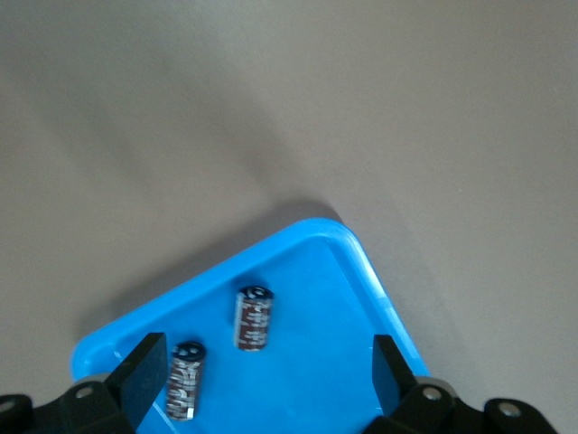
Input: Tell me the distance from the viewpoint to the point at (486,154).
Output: around 0.282 m
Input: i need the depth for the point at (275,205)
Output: around 0.289 m
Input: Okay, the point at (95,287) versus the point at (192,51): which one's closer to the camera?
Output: the point at (192,51)
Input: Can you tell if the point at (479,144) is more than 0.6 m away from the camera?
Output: no
